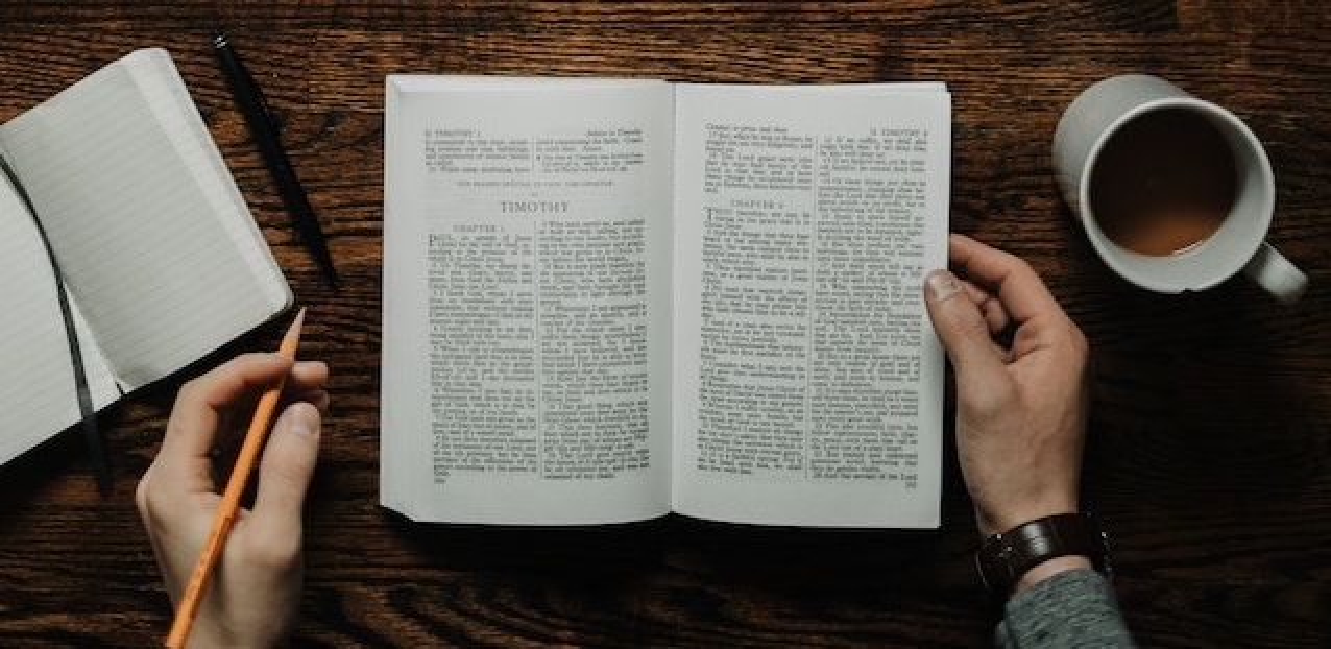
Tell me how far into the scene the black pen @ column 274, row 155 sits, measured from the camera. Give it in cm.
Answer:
86.5 cm
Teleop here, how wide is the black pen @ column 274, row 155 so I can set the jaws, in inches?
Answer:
0.4 in
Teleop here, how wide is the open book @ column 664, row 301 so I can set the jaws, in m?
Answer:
0.258 m
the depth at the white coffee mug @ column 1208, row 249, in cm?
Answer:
81.4 cm
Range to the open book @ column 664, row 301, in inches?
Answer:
34.0 in
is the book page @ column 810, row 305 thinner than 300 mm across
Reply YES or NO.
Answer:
YES
